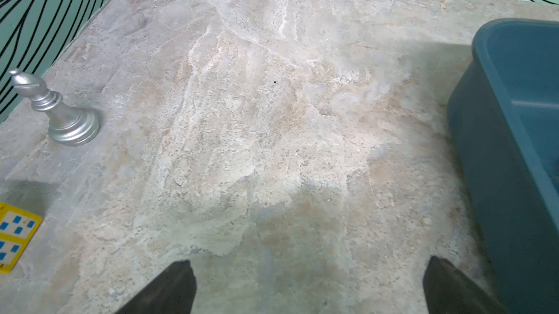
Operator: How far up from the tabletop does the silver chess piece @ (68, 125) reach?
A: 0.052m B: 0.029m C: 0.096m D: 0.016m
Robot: A: 0.052m
